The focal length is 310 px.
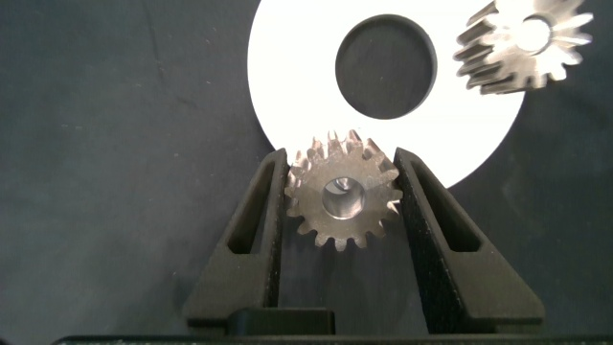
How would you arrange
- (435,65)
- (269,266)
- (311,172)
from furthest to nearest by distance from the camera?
(435,65), (311,172), (269,266)

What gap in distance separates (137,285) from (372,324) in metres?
0.140

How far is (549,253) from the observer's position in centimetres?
16.9

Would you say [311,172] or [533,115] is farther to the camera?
[533,115]

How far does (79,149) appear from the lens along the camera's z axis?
17.1 centimetres

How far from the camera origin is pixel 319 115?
0.155 m

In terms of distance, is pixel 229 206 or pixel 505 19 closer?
pixel 505 19

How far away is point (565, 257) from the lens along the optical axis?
0.554ft

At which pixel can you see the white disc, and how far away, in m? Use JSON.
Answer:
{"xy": [298, 71], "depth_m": 0.153}

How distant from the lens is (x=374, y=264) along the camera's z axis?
17.5cm

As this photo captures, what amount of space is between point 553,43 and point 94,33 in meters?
0.211

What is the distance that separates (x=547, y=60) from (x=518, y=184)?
6.9 cm

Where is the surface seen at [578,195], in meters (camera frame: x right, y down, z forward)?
(0.141, 0.012, 0.163)

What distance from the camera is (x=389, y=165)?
0.107 m

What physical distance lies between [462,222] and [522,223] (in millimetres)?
110

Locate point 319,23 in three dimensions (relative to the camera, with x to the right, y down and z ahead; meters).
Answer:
(0.004, -0.072, 0.150)

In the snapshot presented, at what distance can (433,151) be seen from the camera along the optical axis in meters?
0.156

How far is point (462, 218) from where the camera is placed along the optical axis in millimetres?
86
